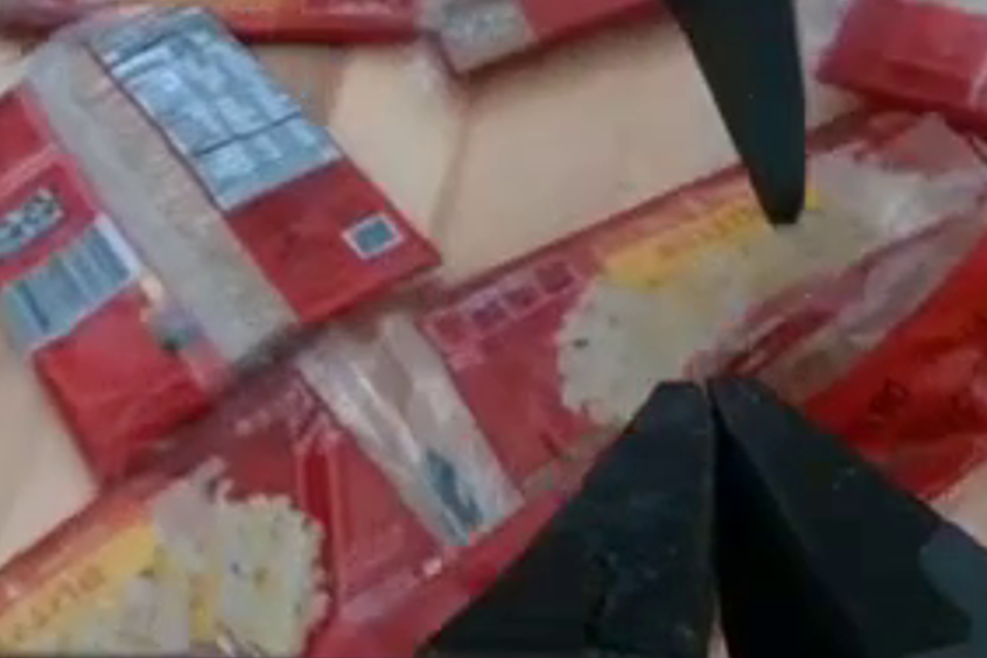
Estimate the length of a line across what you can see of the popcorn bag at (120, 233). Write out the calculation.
Actual span ≈ 10.0 cm
Opposite edges: (0, 314), (299, 113)
Span in the image = √((299 - 0)² + (314 - 113)²) = 360 px
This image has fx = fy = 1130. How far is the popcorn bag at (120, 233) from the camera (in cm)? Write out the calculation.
Depth = focal length · actual span / span in the image = 1130 · 10.0 / 360 = 31.4 cm
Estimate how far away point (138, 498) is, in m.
0.27
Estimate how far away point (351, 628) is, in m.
0.24
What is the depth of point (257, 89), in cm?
35.1
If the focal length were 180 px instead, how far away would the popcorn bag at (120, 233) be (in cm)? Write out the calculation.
Depth = focal length · actual span / span in the image = 180 · 10.0 / 360 = 5.0 cm
